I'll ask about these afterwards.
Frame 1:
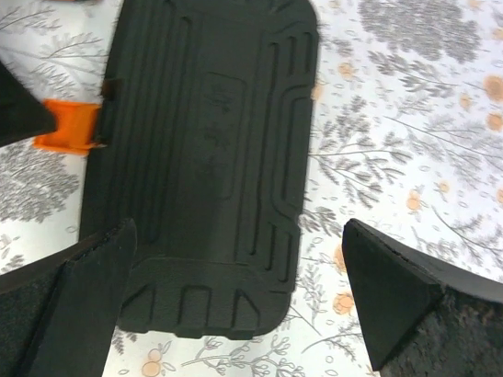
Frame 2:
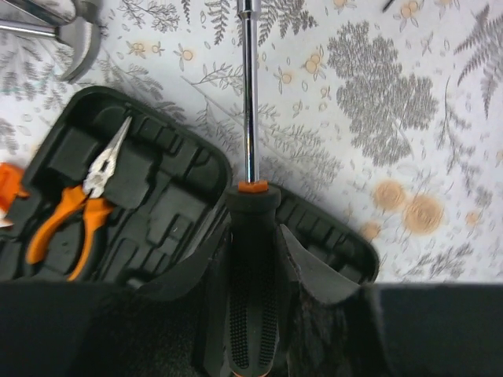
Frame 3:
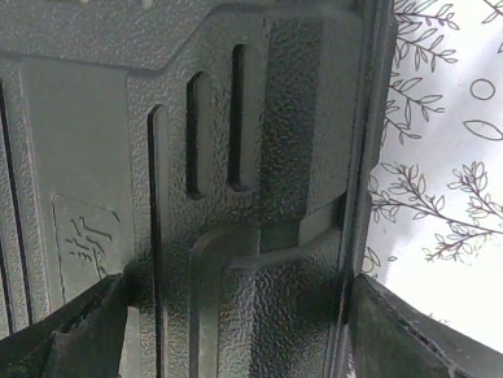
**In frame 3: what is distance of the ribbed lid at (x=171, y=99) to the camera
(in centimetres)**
The estimated depth of the ribbed lid at (x=171, y=99) from the camera is 11.6 cm.

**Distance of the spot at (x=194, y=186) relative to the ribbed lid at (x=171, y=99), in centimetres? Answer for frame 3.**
The distance separating the ribbed lid at (x=171, y=99) and the spot at (x=194, y=186) is roughly 2.0 cm.

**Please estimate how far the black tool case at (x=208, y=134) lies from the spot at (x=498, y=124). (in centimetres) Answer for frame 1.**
The segment joining the black tool case at (x=208, y=134) and the spot at (x=498, y=124) has a length of 34.9 cm.

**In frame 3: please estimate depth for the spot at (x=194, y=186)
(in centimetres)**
The spot at (x=194, y=186) lies at roughly 12.0 cm from the camera.

